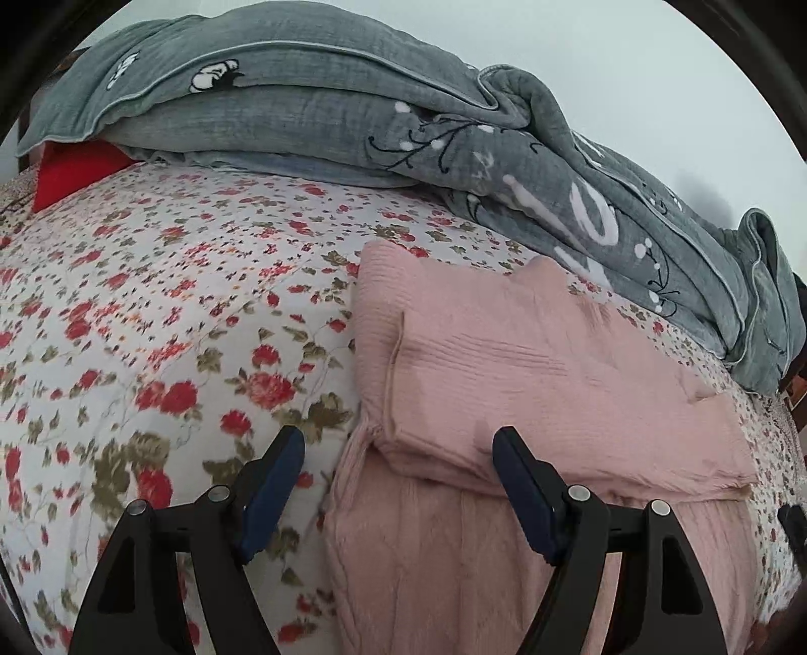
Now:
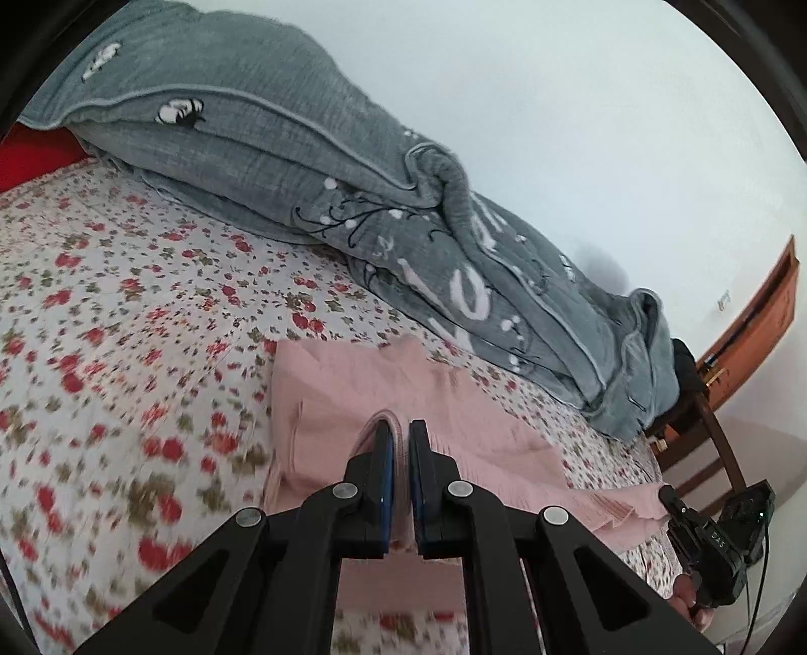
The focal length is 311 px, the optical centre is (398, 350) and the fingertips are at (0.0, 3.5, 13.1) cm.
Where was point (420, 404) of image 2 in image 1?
[575, 340]
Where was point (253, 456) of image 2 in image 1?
[321, 411]
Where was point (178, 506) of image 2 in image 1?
[167, 485]
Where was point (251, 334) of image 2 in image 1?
[328, 257]
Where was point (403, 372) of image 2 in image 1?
[545, 300]
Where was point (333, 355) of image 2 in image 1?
[446, 276]
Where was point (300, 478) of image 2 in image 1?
[405, 449]
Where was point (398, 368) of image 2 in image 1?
[537, 295]
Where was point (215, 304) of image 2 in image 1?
[277, 233]
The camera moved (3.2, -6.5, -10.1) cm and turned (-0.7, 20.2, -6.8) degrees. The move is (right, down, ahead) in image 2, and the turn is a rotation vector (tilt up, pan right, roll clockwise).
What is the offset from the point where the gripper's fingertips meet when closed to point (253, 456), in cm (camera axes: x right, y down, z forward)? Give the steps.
Match in image 1: (321, 411)
Lens distortion: too large to triangulate
Estimated depth ≈ 21.3 cm
Right of the camera ≈ -11.3 cm
Down from the camera ≈ 8.3 cm
From the fingertips = (right, down, depth) - fingertips = (-11.3, 8.3, 21.3) - (0.0, 3.5, 13.1) = (-11.3, 4.8, 8.2) cm
If I closed now, would that point be between the fingertips? no
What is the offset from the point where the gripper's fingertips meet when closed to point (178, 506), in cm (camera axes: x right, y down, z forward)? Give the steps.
Match in image 1: (167, 485)
Lens distortion: large, but it has little effect on this depth
Corrected for the turn = (167, 485) rotated by (0.7, -20.2, 6.8) degrees = (-100, 494)
Shift in x = -100 - 178 = -278 px
Pixels from centre = -100 - 398 = -498 px
Depth = (focal length * move right - pixels from centre * move ahead) / shift = (311 * 3.2 - (-498) * (-10.1)) / (-278) = (995.2 - 5029.8) / (-278) = -4034.6 / (-278) = 14.5 cm
Right of the camera ≈ -14.3 cm
Down from the camera ≈ 10.2 cm
From the fingertips = (right, down, depth) - fingertips = (-14.3, 10.2, 14.5) - (0.0, 3.5, 13.1) = (-14.3, 6.7, 1.4) cm
If I closed now, would that point be between the fingertips? no
